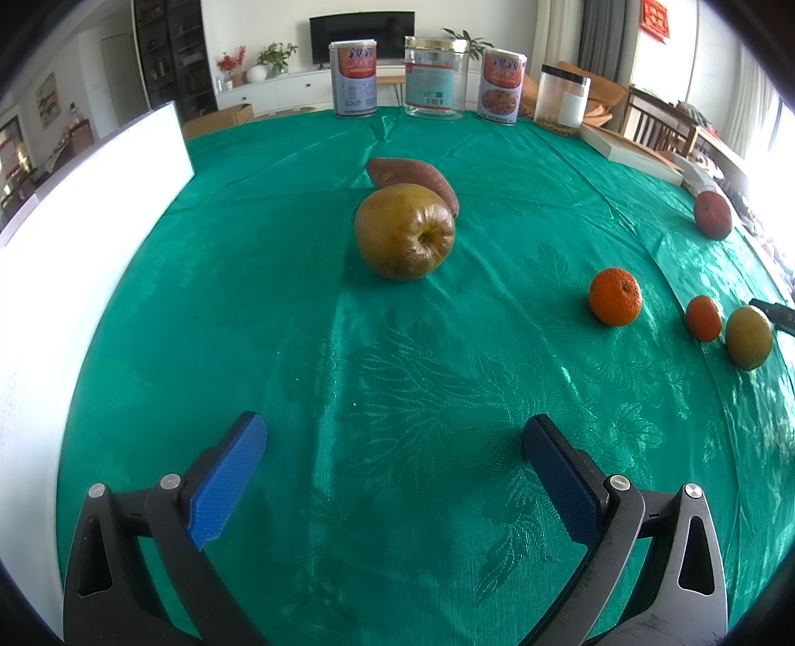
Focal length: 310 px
Operator: Is the yellow-green fruit at pixel column 404, row 227 narrow enough to be grasped by fingers that can open only to 30 mm?
Robot: Nope
Operator: How far should the yellow-green fruit at pixel column 404, row 227 move left/right, up/down and forward/back, in the camera's frame, to reach where the sweet potato at pixel column 385, row 171 is?
Robot: Left: 10 mm; up: 56 mm; forward: 50 mm
